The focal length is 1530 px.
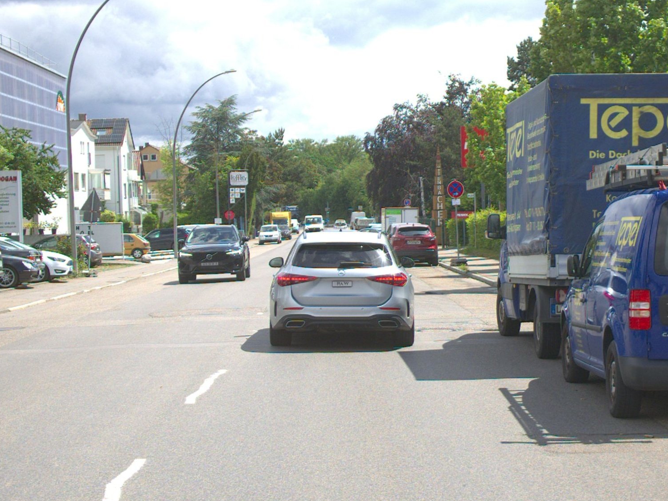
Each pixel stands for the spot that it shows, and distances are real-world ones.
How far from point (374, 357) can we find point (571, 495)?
29.7ft

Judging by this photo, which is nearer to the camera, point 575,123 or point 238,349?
point 575,123

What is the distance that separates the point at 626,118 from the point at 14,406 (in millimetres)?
6912

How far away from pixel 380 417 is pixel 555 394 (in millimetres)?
2273

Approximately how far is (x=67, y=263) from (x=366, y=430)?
119 ft

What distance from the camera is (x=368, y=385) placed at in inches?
577

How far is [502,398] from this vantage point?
13540mm

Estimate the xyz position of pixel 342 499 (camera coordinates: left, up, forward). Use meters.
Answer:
(-0.04, -1.40, 8.64)

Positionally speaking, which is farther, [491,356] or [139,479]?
[491,356]

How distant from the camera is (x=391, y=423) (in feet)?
39.3

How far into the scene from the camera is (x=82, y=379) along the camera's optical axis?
1565 centimetres

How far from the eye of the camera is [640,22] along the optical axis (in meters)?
35.9

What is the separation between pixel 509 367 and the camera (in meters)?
16.5

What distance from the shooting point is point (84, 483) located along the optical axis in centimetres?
915

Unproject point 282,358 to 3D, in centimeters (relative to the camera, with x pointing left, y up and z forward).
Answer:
(60, -124, 1775)

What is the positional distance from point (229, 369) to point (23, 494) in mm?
7448

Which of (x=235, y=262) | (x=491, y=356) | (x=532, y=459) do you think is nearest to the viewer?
(x=532, y=459)

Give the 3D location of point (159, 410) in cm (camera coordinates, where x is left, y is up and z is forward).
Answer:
(145, -132, 1272)

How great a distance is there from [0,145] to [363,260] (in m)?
46.8

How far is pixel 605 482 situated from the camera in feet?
29.9

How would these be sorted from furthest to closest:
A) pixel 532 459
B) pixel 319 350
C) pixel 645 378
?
pixel 319 350
pixel 645 378
pixel 532 459

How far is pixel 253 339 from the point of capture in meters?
20.6

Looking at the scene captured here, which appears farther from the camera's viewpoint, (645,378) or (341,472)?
(645,378)
